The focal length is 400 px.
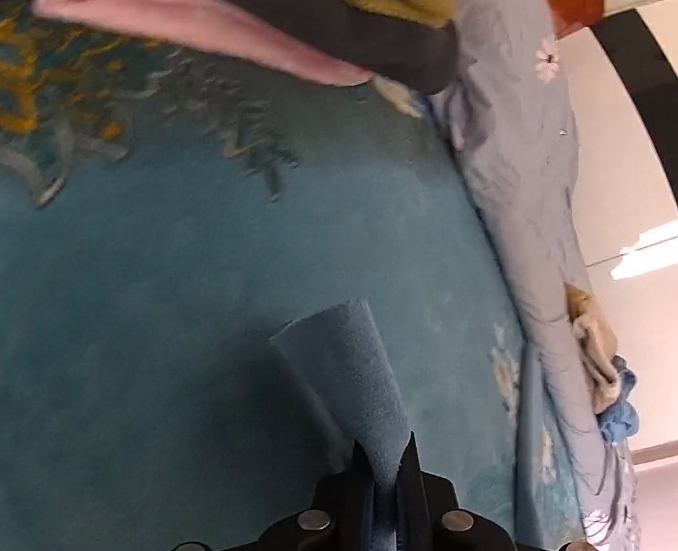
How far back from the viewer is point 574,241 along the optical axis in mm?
1263

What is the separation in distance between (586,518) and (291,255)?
671mm

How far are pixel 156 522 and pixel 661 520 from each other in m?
3.551

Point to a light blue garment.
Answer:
[366,385]

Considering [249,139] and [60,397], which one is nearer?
[60,397]

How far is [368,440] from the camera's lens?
0.100 meters

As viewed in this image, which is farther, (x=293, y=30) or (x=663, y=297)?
(x=663, y=297)

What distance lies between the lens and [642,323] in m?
1.476

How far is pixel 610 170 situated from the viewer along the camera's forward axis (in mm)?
1450

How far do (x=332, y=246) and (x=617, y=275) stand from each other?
5.921 feet

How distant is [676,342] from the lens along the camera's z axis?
1.379 metres

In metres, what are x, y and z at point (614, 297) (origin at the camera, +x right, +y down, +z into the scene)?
(1.271, 0.060, 1.544)

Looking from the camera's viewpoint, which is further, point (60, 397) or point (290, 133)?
point (290, 133)

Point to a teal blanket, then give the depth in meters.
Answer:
[46, 333], 0.100 meters

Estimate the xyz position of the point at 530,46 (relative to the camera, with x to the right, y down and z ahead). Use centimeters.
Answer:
(35.8, -47.2, 63.6)

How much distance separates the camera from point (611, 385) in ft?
1.796

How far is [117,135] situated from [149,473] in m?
0.131

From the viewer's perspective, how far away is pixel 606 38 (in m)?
1.321

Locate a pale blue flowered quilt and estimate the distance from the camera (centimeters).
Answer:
(530, 202), 50.7 centimeters

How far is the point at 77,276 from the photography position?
0.115 meters
